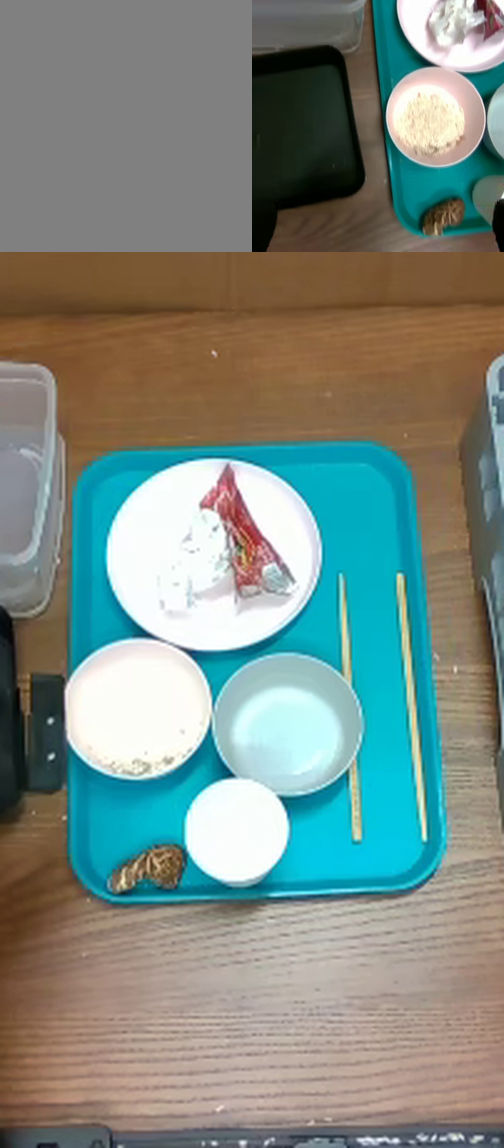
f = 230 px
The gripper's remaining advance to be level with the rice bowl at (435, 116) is 20.6 cm.
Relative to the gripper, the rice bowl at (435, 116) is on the right.
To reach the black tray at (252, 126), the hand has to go left.
